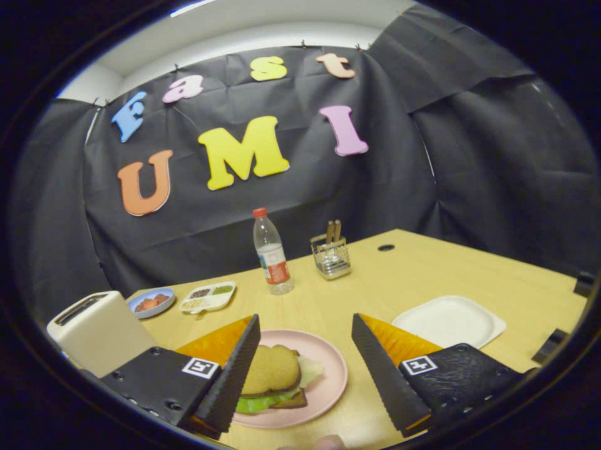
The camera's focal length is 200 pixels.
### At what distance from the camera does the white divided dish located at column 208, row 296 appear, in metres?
0.490 m.

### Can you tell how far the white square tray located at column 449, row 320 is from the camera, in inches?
7.6 in.

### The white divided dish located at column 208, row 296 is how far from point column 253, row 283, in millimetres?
153 mm.

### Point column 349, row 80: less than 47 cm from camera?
No.

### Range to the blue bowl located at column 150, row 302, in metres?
0.464 m.

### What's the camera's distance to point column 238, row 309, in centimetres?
42.6 cm.

